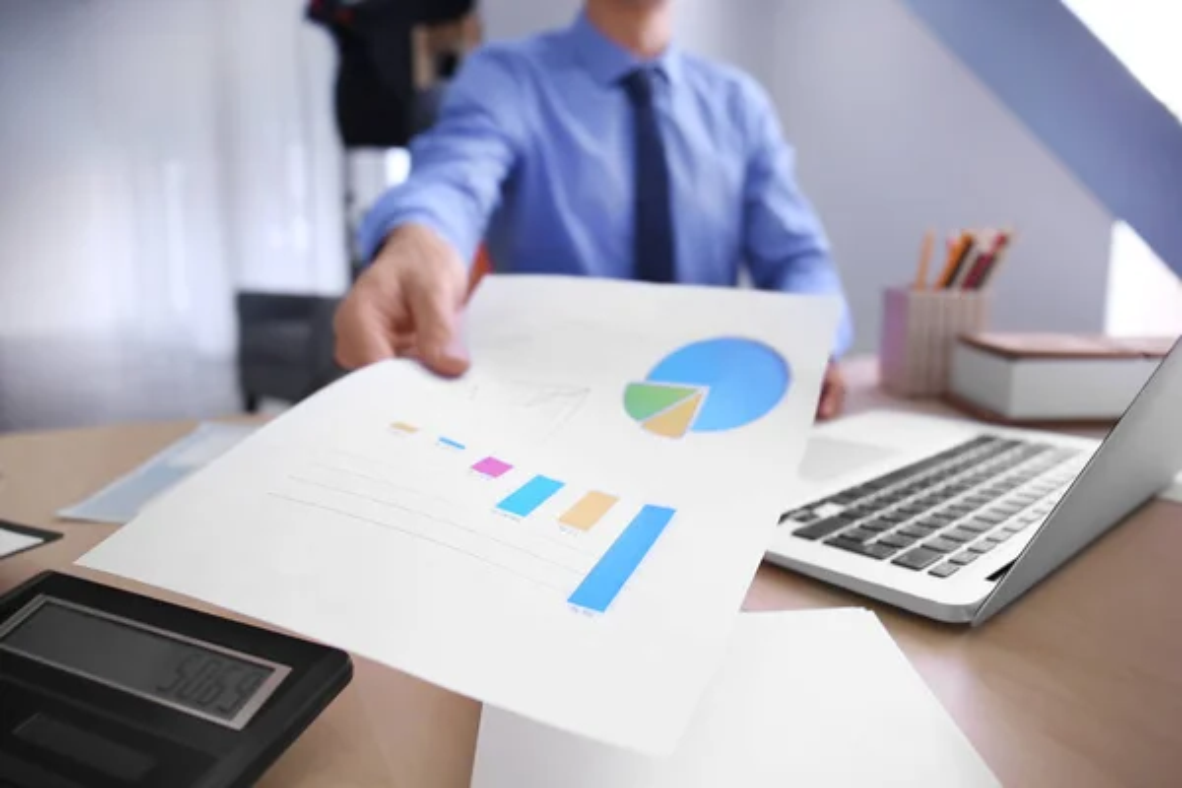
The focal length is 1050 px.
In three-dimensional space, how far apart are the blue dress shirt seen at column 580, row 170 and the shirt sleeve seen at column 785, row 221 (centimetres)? around 27.7 cm
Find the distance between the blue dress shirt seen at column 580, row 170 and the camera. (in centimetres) around 137.8 cm
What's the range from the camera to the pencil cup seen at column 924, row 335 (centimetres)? around 108.1 cm
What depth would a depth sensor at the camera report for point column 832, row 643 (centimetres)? around 53.8 cm
